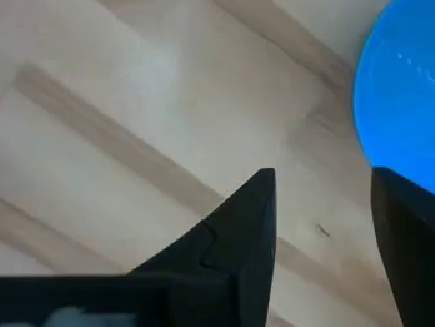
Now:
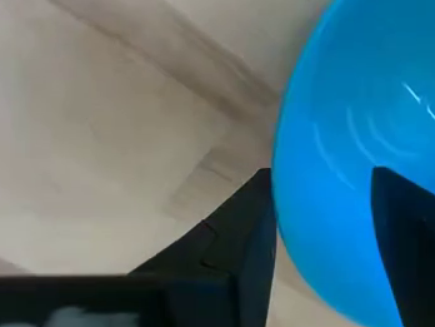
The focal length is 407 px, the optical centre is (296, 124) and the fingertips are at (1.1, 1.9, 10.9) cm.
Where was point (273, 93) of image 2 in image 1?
[350, 70]
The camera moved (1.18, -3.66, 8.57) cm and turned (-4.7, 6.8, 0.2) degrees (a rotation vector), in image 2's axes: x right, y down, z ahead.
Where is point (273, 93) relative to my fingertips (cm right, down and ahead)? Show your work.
Match in image 1: (350, 70)
Lens distortion: small
With the camera's turn undone = (350, 70) rotated by (4.7, -6.8, -0.2) degrees = (302, 36)
Parallax in y = 36 − 93 = -57 px
Pixels from centre = 36 − 124 = -88 px
Depth = (focal length × move down − pixels from centre × move ahead) / parallax = (407 × (-3.66) − (-88) × 8.57) / (-57) = (-1489.62 − (-754.16)) / (-57) = -735.46 / (-57) = 12.9 cm
Right of the camera = (x − centre x) × depth / focal length = (273 − 296) × 12.9 / 407 = -0.7 cm
Down from the camera = (y − centre y) × depth / focal length = (93 − 124) × 12.9 / 407 = -1.0 cm
From the fingertips = (right, down, depth) − fingertips = (-0.7, -1.0, 12.9) − (1.1, 1.9, 10.9) = (-1.8, -2.9, 2.0) cm
Is that point where the fingertips would close? no
